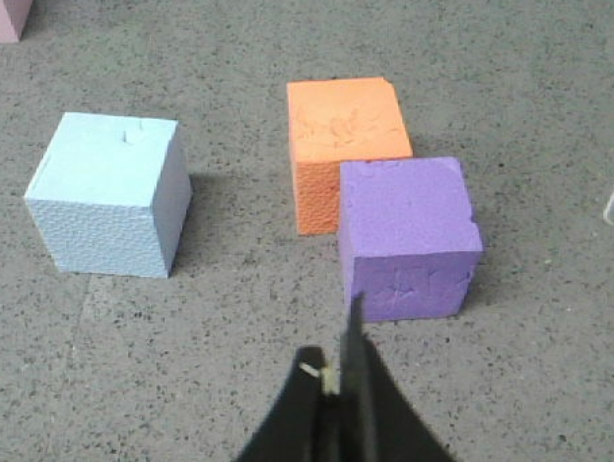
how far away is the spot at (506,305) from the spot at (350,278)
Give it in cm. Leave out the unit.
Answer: 9.0
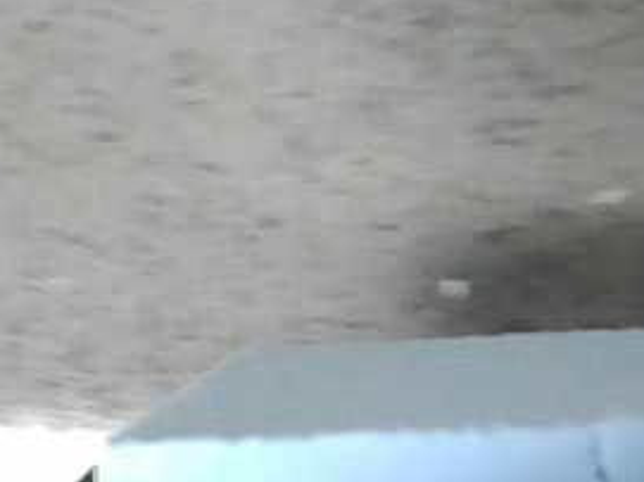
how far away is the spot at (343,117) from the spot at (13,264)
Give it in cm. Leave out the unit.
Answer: 6.3
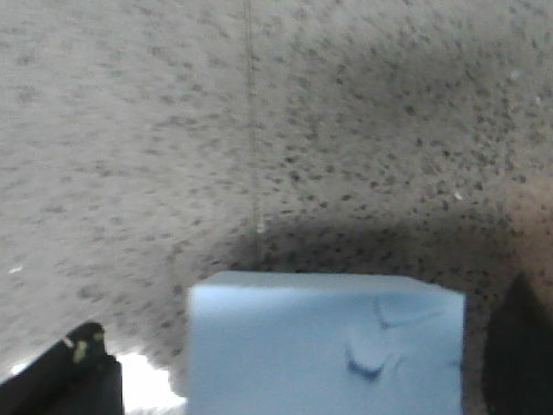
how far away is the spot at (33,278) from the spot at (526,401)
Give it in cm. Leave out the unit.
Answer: 14.9
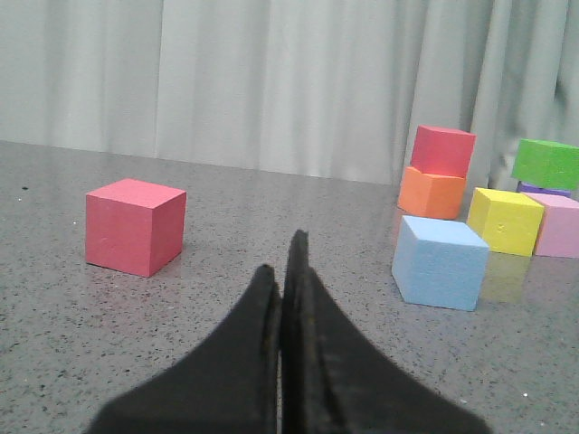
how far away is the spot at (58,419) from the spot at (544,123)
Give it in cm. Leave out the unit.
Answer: 82.6
